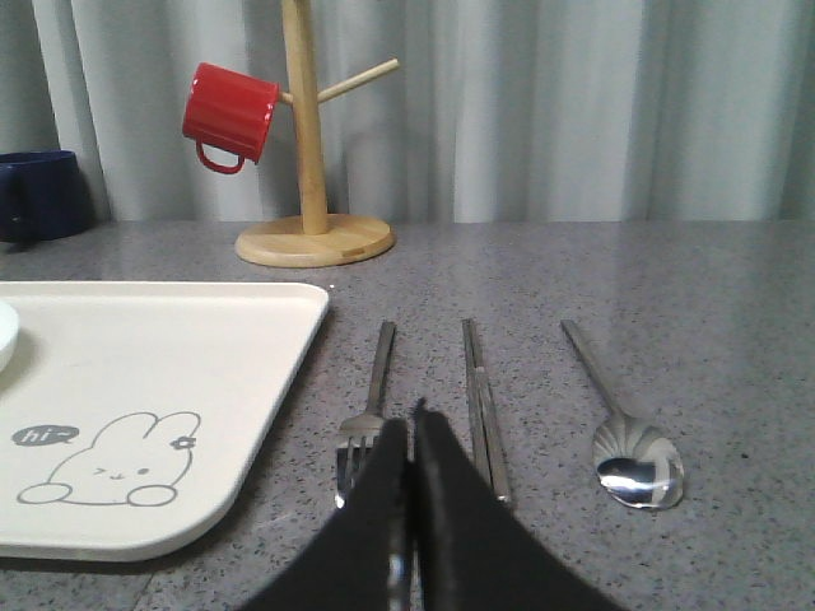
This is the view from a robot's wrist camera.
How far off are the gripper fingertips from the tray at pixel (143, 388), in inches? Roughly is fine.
11 inches
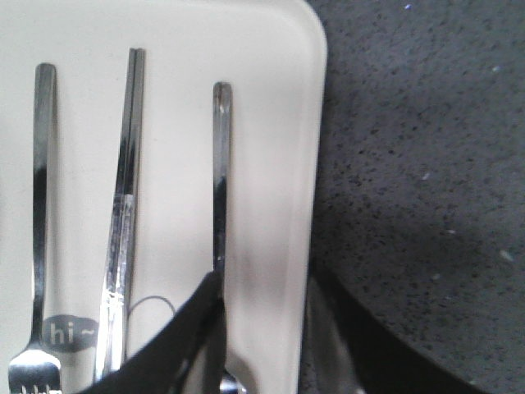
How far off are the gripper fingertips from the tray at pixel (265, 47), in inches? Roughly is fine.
6 inches
